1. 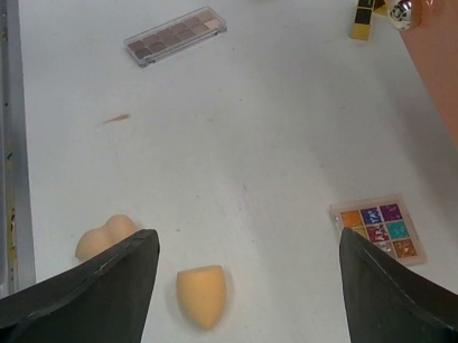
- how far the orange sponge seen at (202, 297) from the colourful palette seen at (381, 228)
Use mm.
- Straight line: 176 millimetres.
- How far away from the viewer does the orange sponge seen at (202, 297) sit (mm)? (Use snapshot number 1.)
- Looks like 343 millimetres.
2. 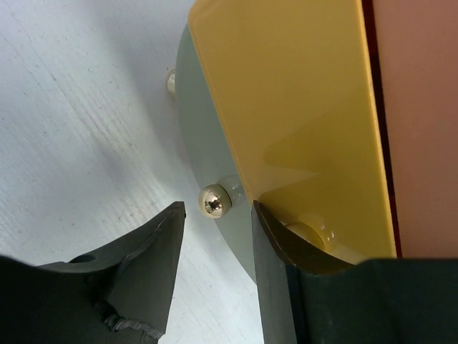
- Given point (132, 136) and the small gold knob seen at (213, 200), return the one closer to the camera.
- The small gold knob seen at (213, 200), I think.
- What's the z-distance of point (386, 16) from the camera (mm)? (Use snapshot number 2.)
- It's about 72 millimetres away.
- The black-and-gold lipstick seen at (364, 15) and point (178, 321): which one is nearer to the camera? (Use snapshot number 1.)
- point (178, 321)
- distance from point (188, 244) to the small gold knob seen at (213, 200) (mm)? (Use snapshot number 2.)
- About 84 millimetres.
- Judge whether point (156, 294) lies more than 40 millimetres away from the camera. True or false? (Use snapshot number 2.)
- true
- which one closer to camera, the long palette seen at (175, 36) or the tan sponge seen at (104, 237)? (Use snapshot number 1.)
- The tan sponge is the nearer one.
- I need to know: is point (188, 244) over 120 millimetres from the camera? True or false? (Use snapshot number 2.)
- true
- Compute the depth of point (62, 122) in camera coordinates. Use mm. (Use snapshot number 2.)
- The depth is 183 millimetres.
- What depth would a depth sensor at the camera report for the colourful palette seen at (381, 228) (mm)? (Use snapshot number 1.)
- 394 millimetres or so.
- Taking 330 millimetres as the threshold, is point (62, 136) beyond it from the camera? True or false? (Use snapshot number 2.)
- false
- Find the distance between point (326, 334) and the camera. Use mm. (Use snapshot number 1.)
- Close to 346 millimetres.
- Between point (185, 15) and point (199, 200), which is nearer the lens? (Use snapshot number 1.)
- Point (199, 200) is the nearer one.
